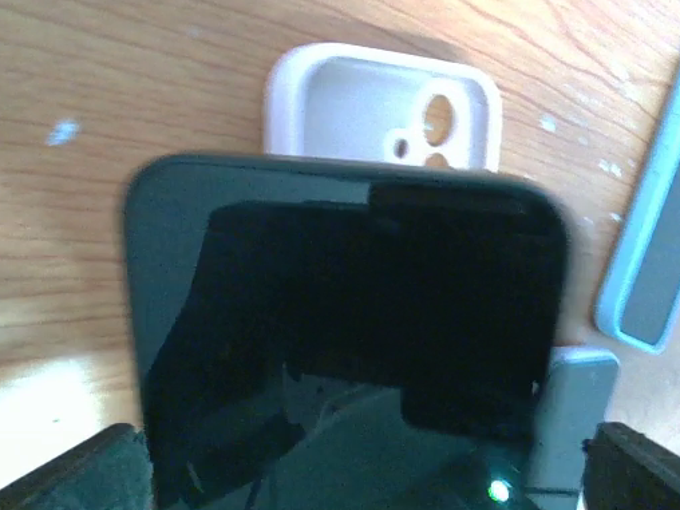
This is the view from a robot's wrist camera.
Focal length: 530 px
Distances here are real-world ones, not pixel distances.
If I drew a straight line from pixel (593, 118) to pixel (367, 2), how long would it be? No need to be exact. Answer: approx 5 in
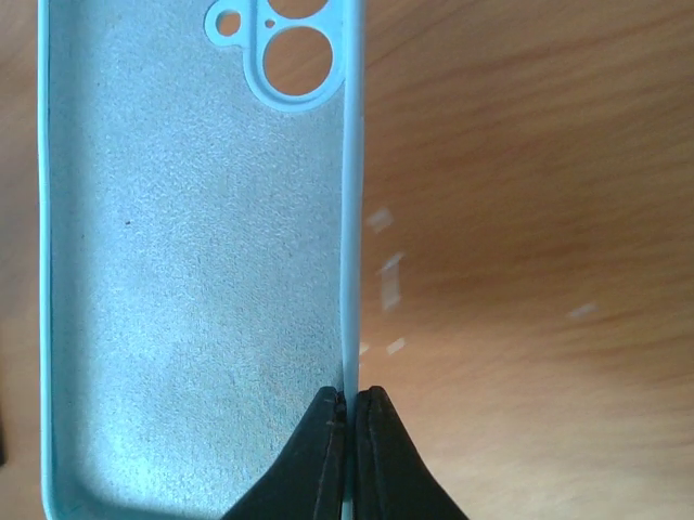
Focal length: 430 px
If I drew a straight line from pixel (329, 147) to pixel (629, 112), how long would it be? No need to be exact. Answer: approx 4 in
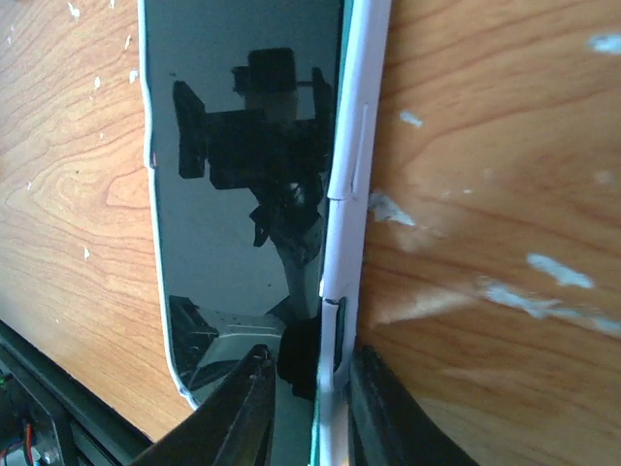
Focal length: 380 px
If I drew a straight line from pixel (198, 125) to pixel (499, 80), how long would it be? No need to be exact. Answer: approx 3 in
